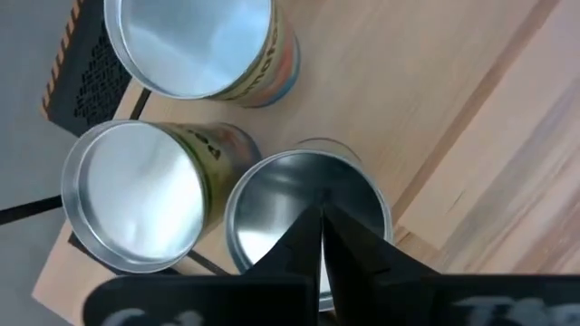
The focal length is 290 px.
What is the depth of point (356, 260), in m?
0.067
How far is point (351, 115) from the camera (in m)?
0.209
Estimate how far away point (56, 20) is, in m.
1.135
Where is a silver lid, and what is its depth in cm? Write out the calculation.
Pixel: (133, 204)
Opposite edges: (98, 125), (168, 266)
Apparent size = √((168 - 98)² + (266 - 125)²) = 157 px
Real size ≈ 7.0 cm
Distance from the camera = focal length × real size / apparent size = 290 × 7.0 / 157 = 12.9 cm
